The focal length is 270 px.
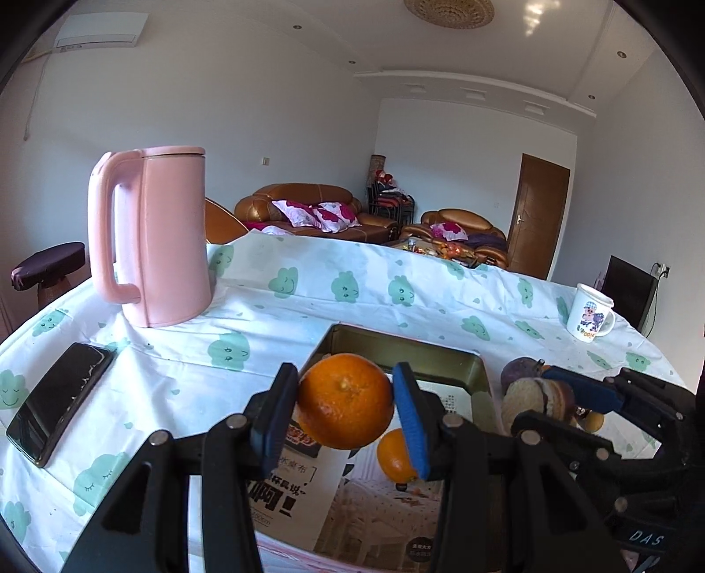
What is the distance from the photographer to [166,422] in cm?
15.8

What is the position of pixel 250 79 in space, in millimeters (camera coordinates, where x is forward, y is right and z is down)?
(1938, -971, -2276)

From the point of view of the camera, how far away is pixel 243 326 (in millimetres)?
292

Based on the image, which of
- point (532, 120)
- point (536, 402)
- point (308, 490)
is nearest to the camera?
point (536, 402)

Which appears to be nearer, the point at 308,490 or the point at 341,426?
the point at 341,426

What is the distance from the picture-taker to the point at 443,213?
3.781 meters

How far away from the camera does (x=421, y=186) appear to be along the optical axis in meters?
4.151

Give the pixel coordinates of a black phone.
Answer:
(60, 403)

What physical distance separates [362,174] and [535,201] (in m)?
2.958

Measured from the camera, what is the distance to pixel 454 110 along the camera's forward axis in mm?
3424

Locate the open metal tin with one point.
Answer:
[399, 348]

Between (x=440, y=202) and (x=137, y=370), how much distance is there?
459.5 centimetres

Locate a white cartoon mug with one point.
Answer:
(591, 318)

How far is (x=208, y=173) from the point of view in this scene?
81.48 inches

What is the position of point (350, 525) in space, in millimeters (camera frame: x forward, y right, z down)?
(120, 3, 134)

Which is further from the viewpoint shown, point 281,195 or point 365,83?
point 365,83

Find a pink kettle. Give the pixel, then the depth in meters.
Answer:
(161, 238), 0.249 meters

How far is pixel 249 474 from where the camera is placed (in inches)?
2.49

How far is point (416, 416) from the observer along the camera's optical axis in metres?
0.081

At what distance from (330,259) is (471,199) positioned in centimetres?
424.8

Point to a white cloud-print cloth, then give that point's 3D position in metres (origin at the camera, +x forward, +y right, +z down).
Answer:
(282, 309), at (0.344, -0.081, 0.010)

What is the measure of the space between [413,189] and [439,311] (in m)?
4.398
